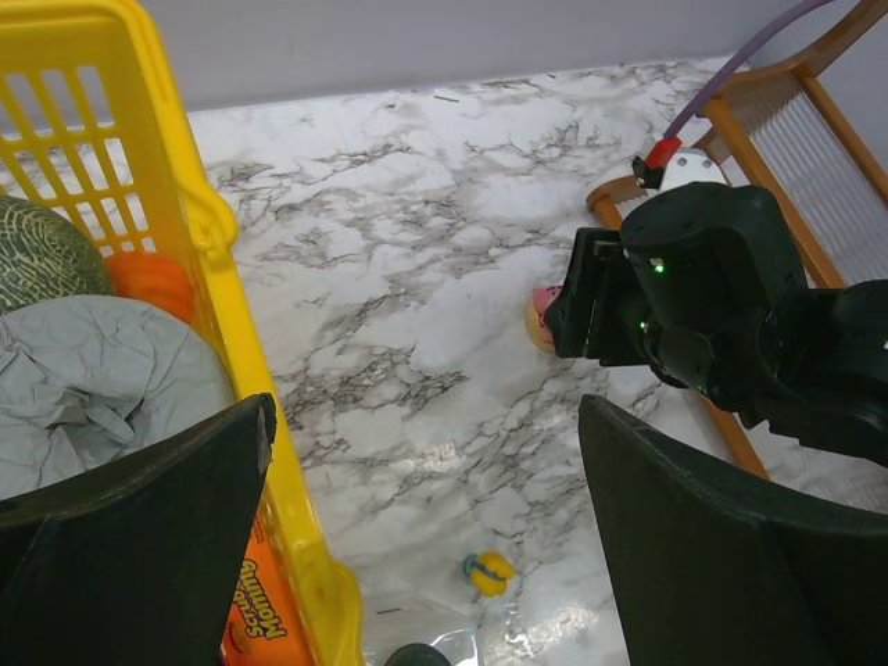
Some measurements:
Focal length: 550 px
Give me the depth of the melon near (47, 260). Use centimetres.
29.0 cm

Estimate how far the melon near (47, 260) sits to the left or right of the gripper tips. Use centimetres.
Left by 20.9 cm

What's the along-axis gap between the gripper tips and the yellow basket near (81, 61)? Use centimetres.
20.5 cm

What is the lateral distance, with direction, from the gripper tips to the yellow basket near (81, 61)? Use centimetres.
Left by 18.2 cm

